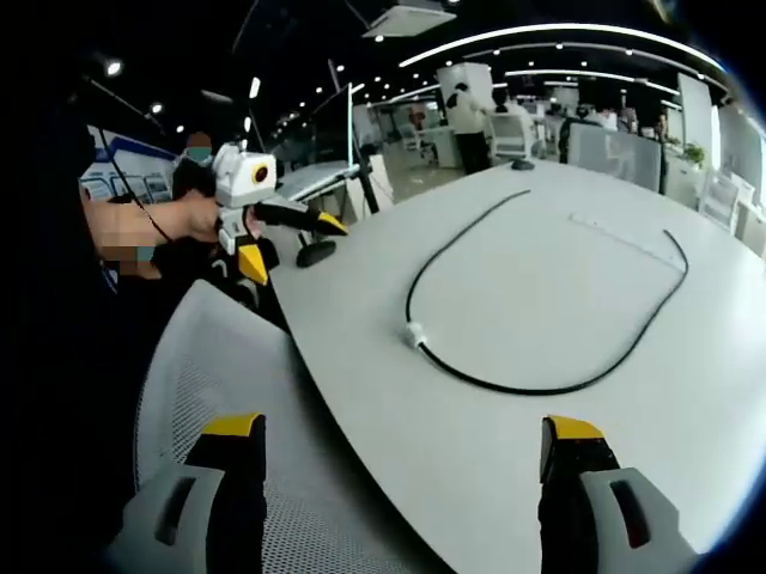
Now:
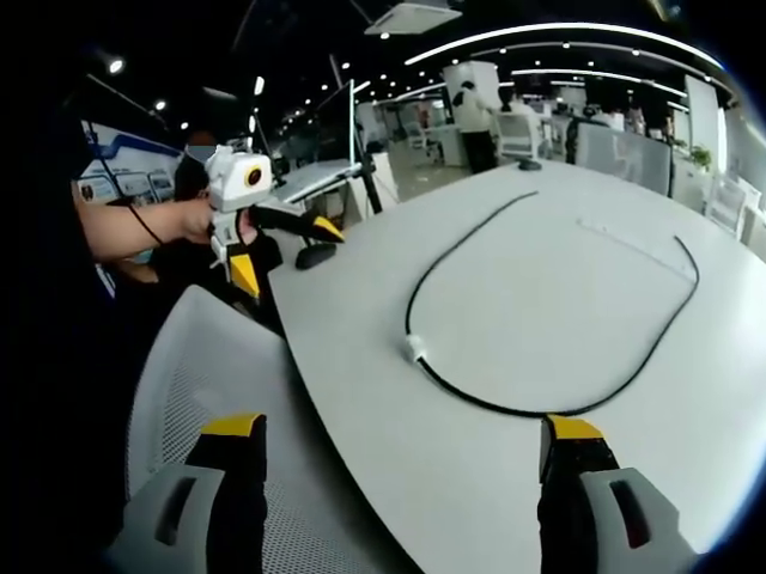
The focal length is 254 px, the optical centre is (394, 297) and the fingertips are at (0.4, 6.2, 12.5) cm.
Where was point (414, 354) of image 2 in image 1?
[415, 339]
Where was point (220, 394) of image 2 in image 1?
[227, 390]
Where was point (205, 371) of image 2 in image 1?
[212, 367]
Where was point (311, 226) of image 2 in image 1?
[316, 221]
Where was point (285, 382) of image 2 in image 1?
[291, 375]
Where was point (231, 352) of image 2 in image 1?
[237, 347]
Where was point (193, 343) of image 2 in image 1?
[200, 339]
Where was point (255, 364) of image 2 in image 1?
[260, 359]
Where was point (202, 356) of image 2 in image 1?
[210, 351]
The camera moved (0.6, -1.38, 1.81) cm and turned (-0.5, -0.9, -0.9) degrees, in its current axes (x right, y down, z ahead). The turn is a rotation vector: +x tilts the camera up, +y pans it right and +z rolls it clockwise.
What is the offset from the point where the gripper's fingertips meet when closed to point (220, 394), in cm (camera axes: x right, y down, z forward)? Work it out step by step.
Same point in image 1: (227, 390)
Lens distortion: too large to triangulate
Estimated depth ≈ 21.3 cm
Right of the camera ≈ -19.0 cm
Down from the camera ≈ 10.6 cm
From the fingertips = (right, down, depth) - fingertips = (-19.0, 10.6, 21.3) - (0.4, 6.2, 12.5) = (-19.4, 4.4, 8.8) cm
Is that point where the fingertips would close? no
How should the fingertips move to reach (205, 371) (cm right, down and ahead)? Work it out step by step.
Same point in image 1: (212, 367)
Lens distortion: too large to triangulate
Estimated depth ≈ 21.6 cm
Right of the camera ≈ -21.2 cm
Down from the camera ≈ 8.3 cm
From the fingertips = (right, down, depth) - fingertips = (-21.2, 8.3, 21.6) - (0.4, 6.2, 12.5) = (-21.6, 2.1, 9.1) cm
Is that point where the fingertips would close? no
